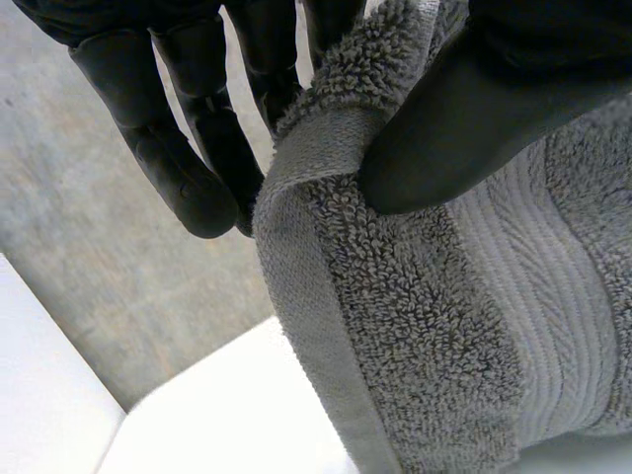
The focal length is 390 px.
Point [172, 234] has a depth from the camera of 23.8 inches.
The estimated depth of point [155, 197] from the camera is 23.3 inches.
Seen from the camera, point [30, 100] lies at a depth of 21.3 inches.
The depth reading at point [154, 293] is 23.9 inches.
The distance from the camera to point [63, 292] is 22.8 inches.
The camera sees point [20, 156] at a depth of 21.5 inches.
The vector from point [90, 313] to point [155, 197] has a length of 8.1 inches.
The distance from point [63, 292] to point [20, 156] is 8.1 inches.
